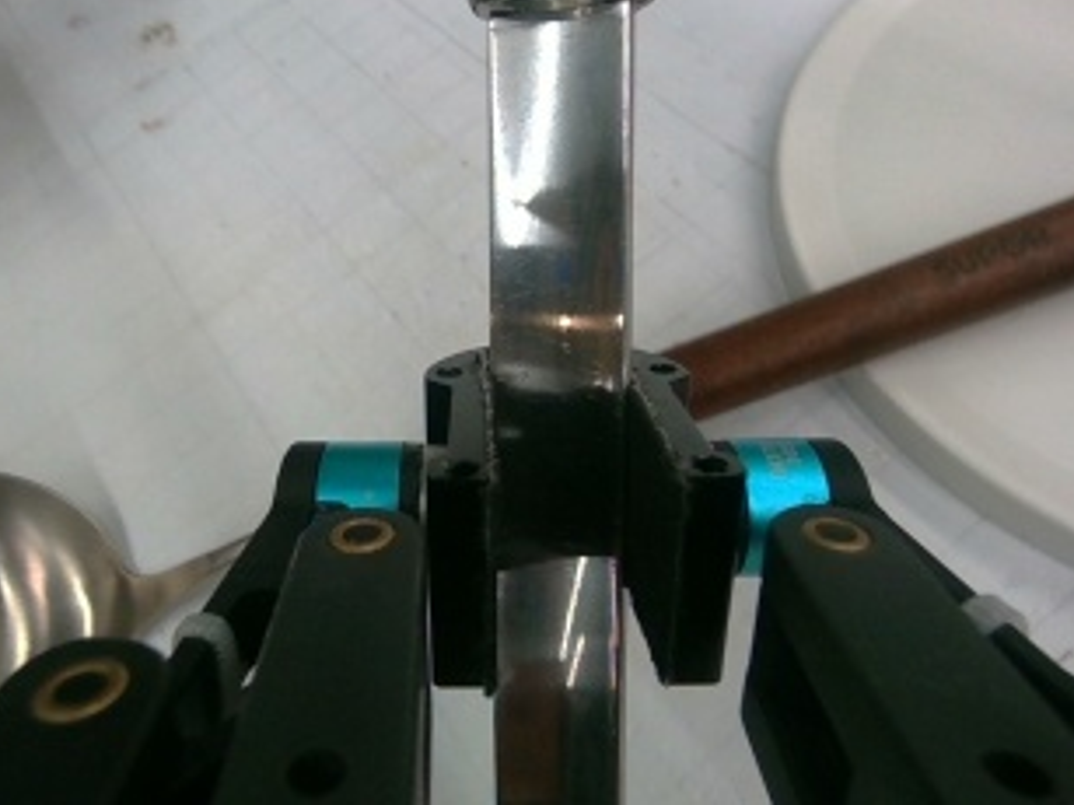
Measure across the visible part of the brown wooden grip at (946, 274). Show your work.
True size ≈ 1.5 cm
Edges: (937, 249), (963, 322)
Size in pixels = √((963 − 937)² + (322 − 249)²) = 77 px
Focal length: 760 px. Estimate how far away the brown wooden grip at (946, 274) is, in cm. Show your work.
Depth = focal length × true size ÷ size in pixels = 760 × 1.5 ÷ 77 = 14.8 cm
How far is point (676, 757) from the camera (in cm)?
14.9
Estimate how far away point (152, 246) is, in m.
0.253
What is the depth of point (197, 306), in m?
0.235
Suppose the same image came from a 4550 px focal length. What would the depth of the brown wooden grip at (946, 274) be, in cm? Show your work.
Depth = focal length × true size ÷ size in pixels = 4550 × 1.5 ÷ 77 = 88.6 cm
